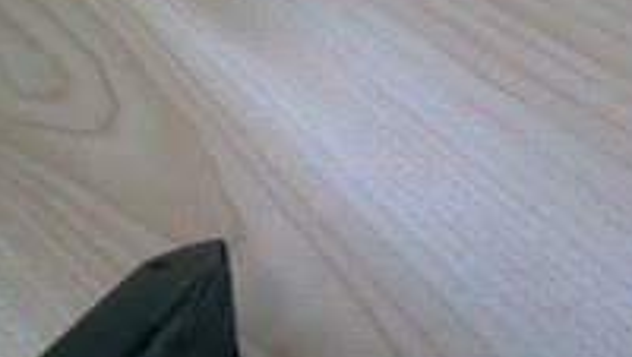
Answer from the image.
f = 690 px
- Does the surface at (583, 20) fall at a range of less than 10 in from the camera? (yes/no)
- Yes.
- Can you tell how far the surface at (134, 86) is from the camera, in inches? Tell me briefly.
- 5.7 in.
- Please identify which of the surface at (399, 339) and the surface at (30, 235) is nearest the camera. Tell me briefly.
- The closer one is the surface at (399, 339).
